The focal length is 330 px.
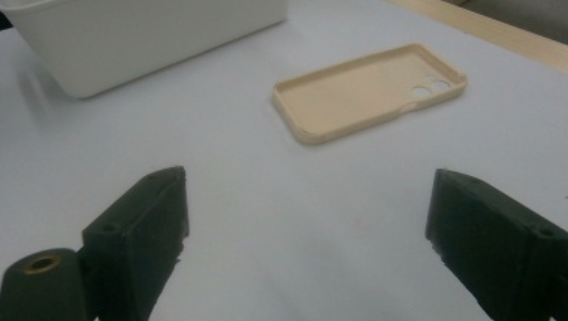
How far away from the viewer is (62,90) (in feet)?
1.07

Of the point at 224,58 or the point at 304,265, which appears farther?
the point at 224,58

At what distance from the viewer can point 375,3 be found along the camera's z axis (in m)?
0.42

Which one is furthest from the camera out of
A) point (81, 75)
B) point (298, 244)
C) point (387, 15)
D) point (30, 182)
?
point (387, 15)

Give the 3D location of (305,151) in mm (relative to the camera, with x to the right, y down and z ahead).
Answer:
(17, -7, 260)

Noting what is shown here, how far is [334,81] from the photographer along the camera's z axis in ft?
1.03

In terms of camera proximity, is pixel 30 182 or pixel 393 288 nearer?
pixel 393 288

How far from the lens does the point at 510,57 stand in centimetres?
33.1

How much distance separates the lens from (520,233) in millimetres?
66

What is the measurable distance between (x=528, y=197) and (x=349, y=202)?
122 mm

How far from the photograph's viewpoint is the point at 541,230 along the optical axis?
65mm

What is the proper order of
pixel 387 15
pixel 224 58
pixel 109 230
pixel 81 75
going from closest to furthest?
pixel 109 230 → pixel 81 75 → pixel 224 58 → pixel 387 15

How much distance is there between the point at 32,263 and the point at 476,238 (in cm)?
9.6

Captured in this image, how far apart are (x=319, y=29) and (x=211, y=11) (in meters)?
0.13

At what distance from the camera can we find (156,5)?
0.29 meters

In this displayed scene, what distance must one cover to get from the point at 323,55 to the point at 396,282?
0.24 meters

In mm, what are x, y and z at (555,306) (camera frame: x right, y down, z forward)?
(54, 29, 65)

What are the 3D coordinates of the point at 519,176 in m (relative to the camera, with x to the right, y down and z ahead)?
(0.170, 0.012, 0.236)

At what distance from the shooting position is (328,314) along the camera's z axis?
18.2 centimetres

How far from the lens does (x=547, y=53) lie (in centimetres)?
36.9

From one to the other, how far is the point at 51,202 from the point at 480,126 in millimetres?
343

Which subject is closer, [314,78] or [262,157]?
[262,157]

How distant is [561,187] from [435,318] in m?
0.14
